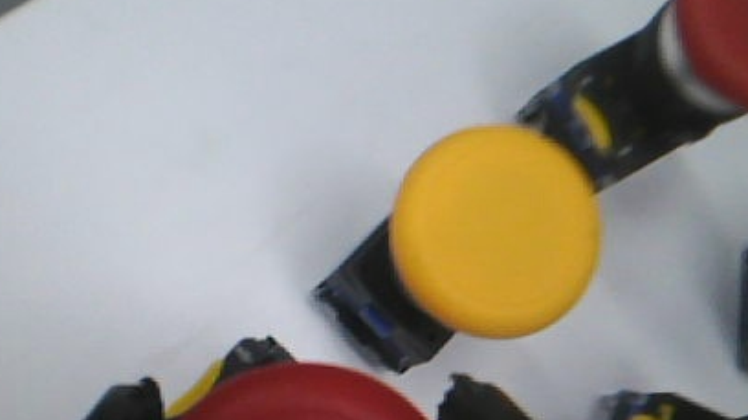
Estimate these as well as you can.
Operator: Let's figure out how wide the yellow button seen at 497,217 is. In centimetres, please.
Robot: 3.7
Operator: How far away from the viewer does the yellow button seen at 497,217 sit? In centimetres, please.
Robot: 15.8
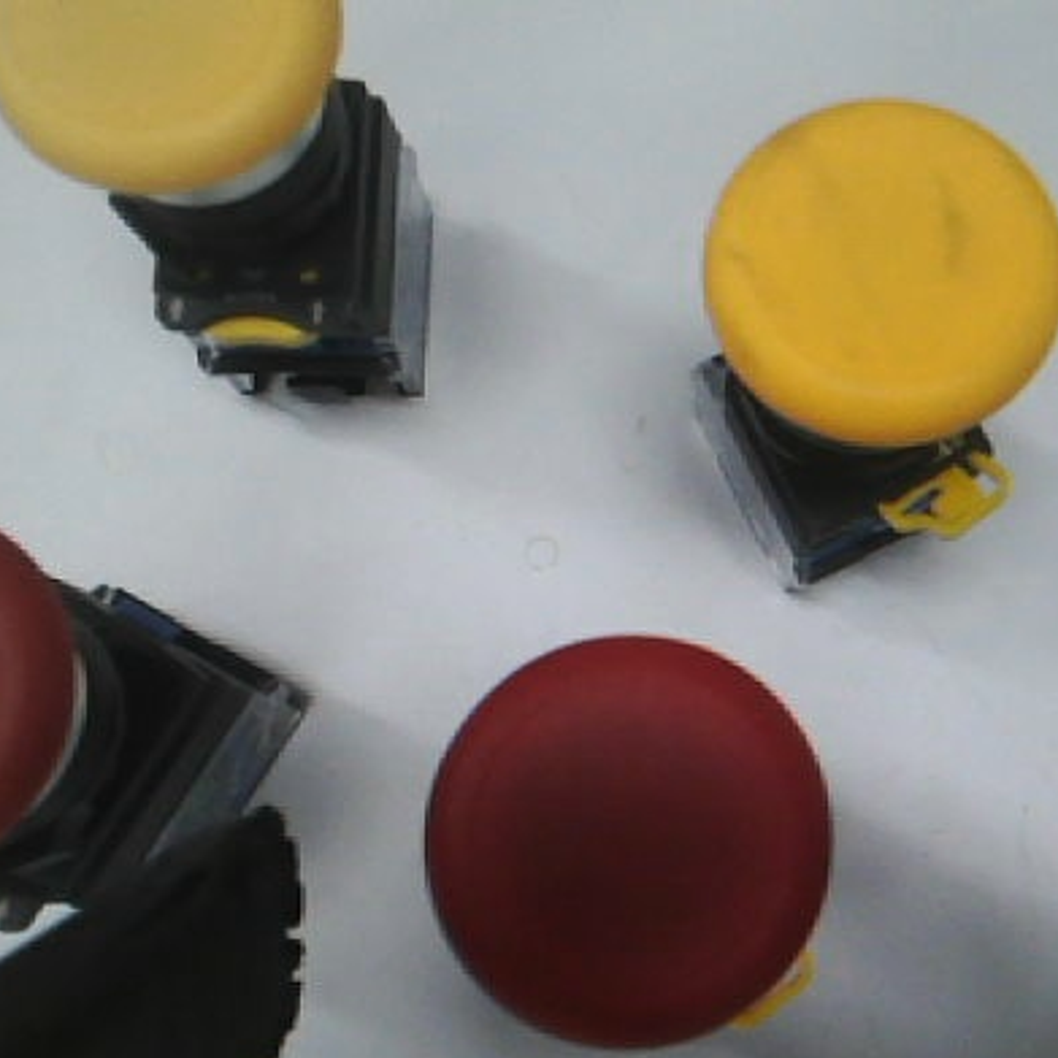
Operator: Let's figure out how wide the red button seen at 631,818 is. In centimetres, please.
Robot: 3.8
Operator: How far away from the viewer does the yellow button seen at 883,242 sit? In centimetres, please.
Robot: 13.8
